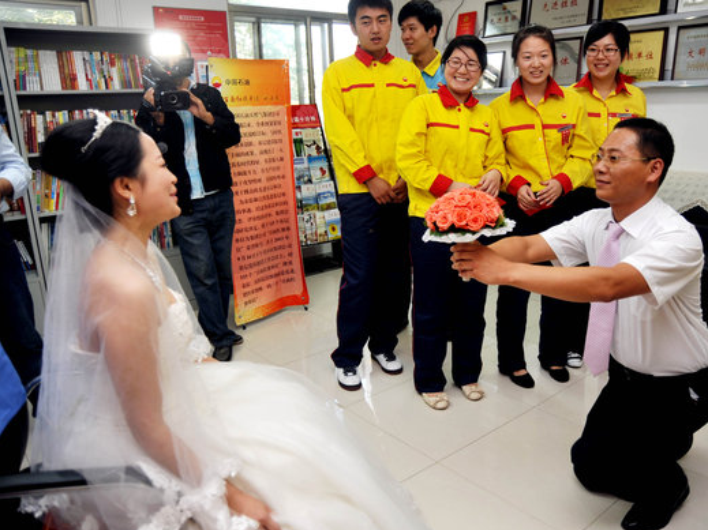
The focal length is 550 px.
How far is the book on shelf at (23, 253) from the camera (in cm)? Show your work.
Endpoints: (17, 239), (31, 270)
True size: about 19.6 cm
Size in pixels = sqrt((31 - 17)^2 + (270 - 239)^2) = 34 px
Distance = focal length * true size / size in pixels = 550 * 19.6 / 34 = 317.1 cm
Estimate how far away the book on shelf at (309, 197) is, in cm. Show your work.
Endpoints: (307, 183), (309, 210)
True size: about 20.6 cm
Size in pixels = sqrt((309 - 307)^2 + (210 - 183)^2) = 27 px
Distance = focal length * true size / size in pixels = 550 * 20.6 / 27 = 419.6 cm
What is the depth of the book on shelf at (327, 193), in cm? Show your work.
Endpoints: (324, 181), (327, 209)
True size: about 21.9 cm
Size in pixels = sqrt((327 - 324)^2 + (209 - 181)^2) = 28 px
Distance = focal length * true size / size in pixels = 550 * 21.9 / 28 = 430.2 cm
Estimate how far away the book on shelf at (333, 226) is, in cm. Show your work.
Endpoints: (331, 209), (335, 239)
True size: about 23.9 cm
Size in pixels = sqrt((335 - 331)^2 + (239 - 209)^2) = 30 px
Distance = focal length * true size / size in pixels = 550 * 23.9 / 30 = 438.2 cm
